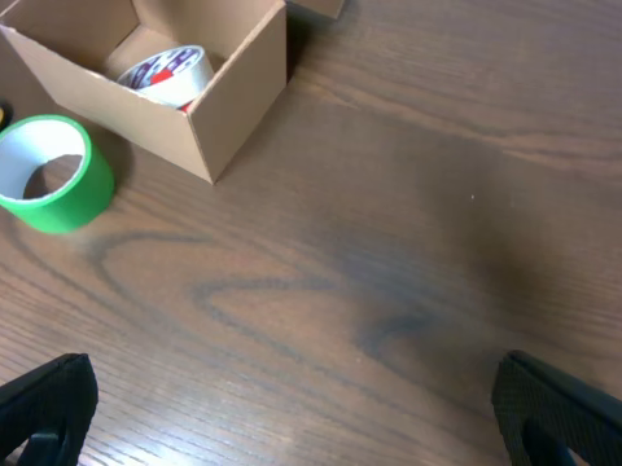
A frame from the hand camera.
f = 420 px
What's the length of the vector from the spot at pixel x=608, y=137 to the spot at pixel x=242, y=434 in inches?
Around 16.7 inches

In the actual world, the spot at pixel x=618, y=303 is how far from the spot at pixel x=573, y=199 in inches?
Around 3.7 inches

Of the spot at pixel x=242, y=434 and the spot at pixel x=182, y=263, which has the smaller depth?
The spot at pixel x=242, y=434

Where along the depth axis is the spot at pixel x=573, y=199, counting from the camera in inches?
Around 15.1 inches

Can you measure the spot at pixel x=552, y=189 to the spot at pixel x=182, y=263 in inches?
Around 13.1 inches

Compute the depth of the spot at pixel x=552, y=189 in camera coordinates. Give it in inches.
Around 15.2 inches

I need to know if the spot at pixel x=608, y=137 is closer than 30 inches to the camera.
Yes

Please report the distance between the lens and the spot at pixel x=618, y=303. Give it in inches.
Around 13.7 inches

